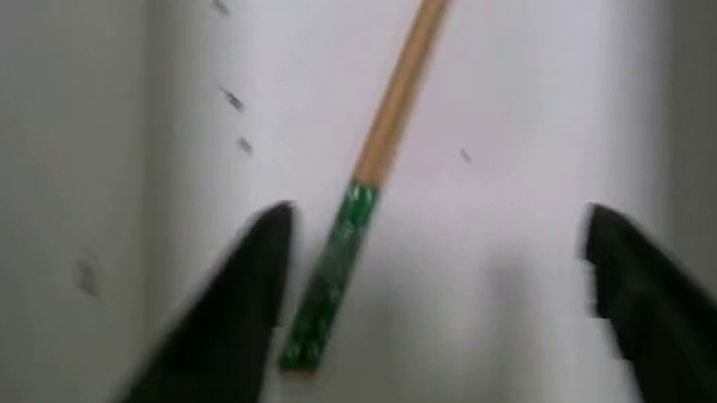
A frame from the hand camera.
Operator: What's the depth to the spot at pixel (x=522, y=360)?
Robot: About 18.7 centimeters.
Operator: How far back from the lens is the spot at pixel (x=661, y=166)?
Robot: It's about 19.7 centimeters away.
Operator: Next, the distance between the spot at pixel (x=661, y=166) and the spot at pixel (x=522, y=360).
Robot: It comes to 9.8 centimeters.
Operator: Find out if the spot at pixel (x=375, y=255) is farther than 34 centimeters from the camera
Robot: No
